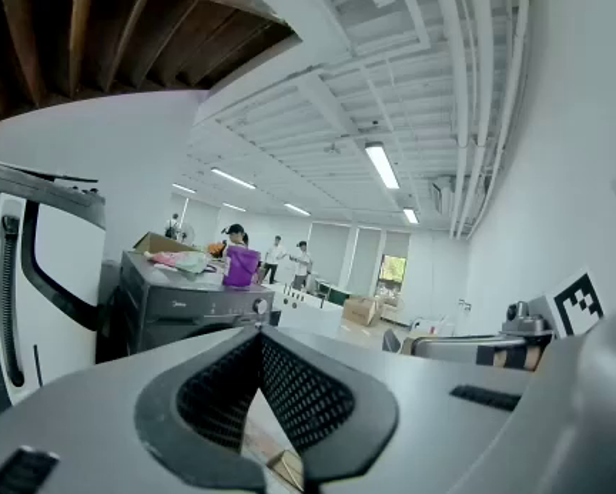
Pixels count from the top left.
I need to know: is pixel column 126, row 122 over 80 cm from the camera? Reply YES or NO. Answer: YES
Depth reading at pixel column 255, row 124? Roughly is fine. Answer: 250 cm
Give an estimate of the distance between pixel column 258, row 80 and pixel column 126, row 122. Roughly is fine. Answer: 120 cm
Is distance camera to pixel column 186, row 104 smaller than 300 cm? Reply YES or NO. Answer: YES
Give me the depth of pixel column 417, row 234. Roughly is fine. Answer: 503 cm
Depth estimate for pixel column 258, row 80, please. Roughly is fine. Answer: 146 cm
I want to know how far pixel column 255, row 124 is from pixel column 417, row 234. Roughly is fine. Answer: 431 cm
